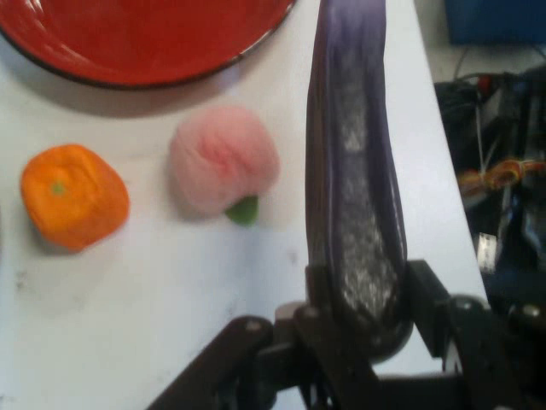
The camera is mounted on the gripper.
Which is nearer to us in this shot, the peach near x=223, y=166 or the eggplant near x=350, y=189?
The eggplant.

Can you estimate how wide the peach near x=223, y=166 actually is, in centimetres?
Approx. 7 centimetres.

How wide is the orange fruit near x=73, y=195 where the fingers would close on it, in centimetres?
Approx. 6 centimetres.

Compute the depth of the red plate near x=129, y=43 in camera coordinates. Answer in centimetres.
Approx. 38 centimetres.

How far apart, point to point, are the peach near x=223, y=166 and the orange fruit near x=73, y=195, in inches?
Approx. 4 inches.

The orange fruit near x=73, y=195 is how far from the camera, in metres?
Approx. 0.31 metres.

